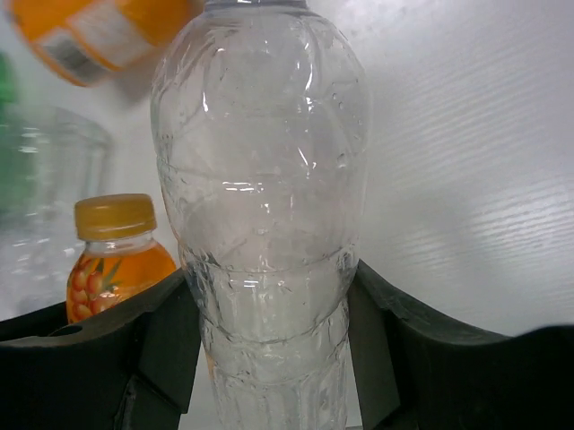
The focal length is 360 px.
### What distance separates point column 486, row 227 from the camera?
8.8 inches

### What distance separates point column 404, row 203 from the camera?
9.2 inches

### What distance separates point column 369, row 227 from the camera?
9.6 inches

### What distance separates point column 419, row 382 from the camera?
2.4 inches

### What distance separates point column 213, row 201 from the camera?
4.7 inches

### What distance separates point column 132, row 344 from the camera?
2.9 inches

